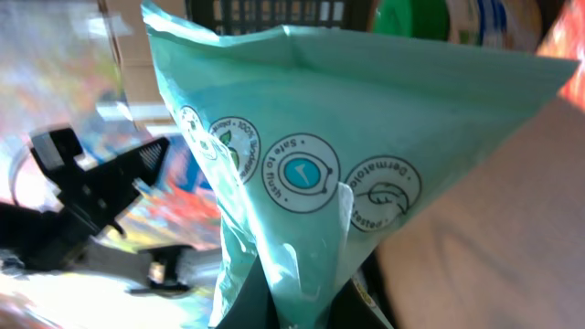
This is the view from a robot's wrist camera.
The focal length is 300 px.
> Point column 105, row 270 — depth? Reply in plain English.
Point column 105, row 270 sits about 49.0 cm away.
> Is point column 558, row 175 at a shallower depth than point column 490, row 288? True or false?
true
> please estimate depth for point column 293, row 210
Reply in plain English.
It's roughly 6.6 cm from the lens.
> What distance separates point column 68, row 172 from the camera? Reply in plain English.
The camera is 33.4 cm from point column 68, row 172.
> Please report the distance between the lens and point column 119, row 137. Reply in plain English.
Looks like 113.4 cm.
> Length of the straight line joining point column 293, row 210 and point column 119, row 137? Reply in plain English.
approx 125.9 cm
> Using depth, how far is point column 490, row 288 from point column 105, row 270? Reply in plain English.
About 53.8 cm apart.
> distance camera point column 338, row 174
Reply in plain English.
Its depth is about 6.6 cm.
